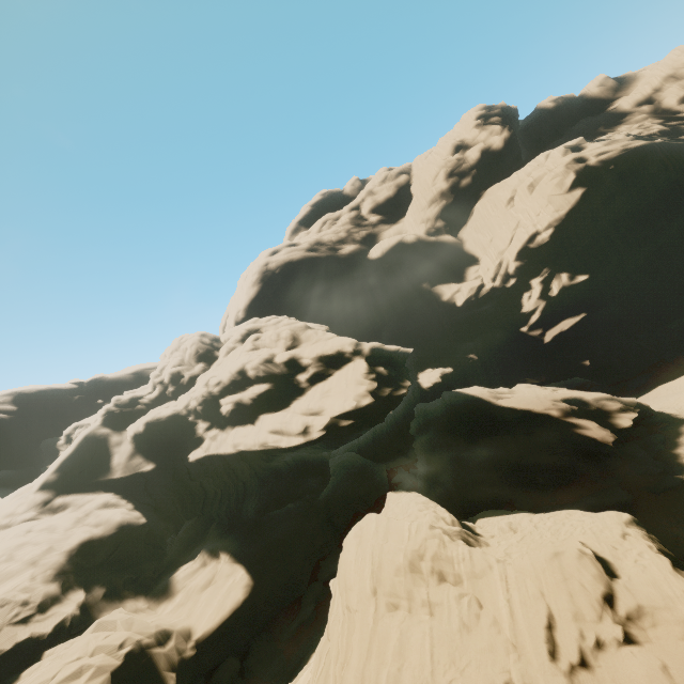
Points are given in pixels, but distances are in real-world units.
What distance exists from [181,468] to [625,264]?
2704 inches

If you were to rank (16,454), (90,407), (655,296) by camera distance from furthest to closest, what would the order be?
1. (90,407)
2. (655,296)
3. (16,454)

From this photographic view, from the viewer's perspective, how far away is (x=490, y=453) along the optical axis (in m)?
30.2

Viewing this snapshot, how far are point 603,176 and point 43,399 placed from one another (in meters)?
97.6

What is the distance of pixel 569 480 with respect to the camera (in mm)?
26906

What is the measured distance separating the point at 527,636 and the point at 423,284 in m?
66.9

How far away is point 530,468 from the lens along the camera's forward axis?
28.0 meters

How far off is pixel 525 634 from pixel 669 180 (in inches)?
2837

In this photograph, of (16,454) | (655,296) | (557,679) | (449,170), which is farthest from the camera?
(449,170)

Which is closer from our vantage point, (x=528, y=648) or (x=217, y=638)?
(x=528, y=648)

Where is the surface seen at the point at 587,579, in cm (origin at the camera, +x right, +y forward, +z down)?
(826, 1152, 801)

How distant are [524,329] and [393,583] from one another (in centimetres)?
5544

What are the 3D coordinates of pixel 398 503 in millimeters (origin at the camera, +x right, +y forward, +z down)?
(3215, 19594, 9276)

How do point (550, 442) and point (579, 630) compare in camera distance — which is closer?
point (579, 630)

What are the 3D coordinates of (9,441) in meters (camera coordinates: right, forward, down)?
(-46.51, 47.78, 13.96)

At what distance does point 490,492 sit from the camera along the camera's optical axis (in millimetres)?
29531

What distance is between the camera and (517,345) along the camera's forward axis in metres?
58.6

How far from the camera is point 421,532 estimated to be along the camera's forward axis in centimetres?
1545

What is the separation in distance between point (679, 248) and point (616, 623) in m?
65.8

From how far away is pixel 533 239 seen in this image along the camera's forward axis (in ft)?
190

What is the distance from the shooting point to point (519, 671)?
32.8 feet

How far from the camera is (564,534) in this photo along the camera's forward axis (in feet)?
49.0

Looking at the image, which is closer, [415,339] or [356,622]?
[356,622]
